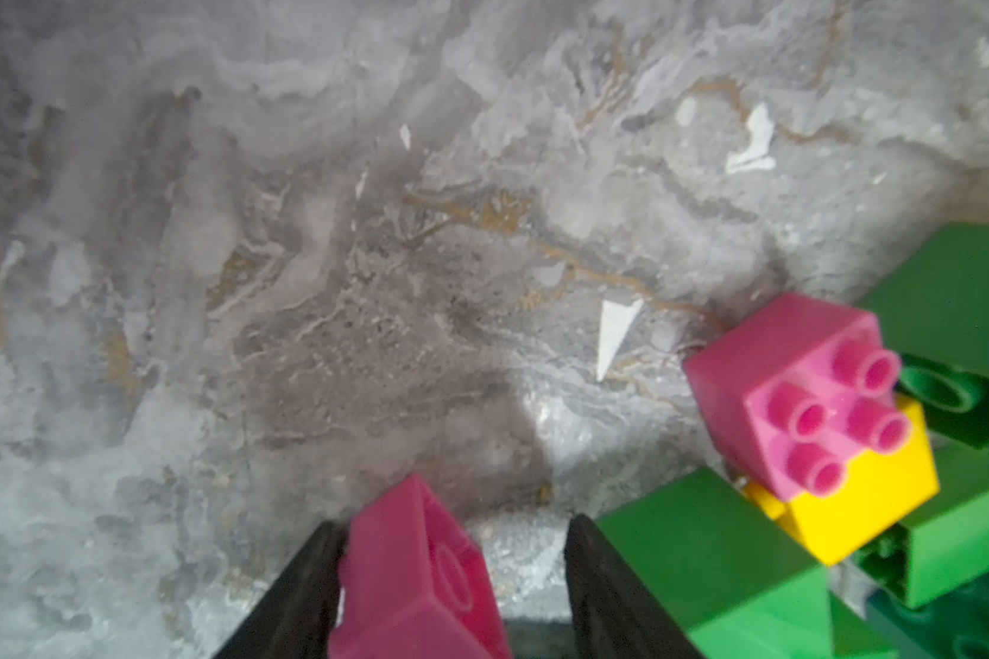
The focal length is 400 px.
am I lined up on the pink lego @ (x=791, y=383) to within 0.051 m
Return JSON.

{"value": false}

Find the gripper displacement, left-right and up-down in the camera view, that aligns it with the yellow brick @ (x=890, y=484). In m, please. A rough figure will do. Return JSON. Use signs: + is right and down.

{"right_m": 0.11, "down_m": -0.01}

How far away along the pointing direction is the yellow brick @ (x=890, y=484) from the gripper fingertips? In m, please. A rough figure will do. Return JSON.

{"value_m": 0.01}

